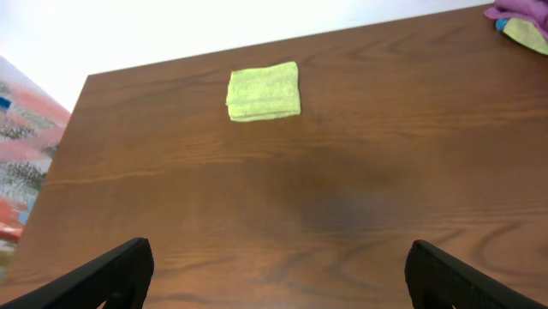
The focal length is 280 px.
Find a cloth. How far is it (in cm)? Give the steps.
Position in the image: (263, 91)
Edge pixels: (226, 99), (298, 87)
Size in the image = √((298 − 226)² + (99 − 87)²) = 73 px
Physical size ≈ 15.8 cm
Depth = focal length × physical size / size in the image = 280 × 15.8 / 73 = 60.6 cm
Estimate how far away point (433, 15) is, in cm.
68.7
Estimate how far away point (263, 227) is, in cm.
47.6
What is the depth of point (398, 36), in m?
0.666
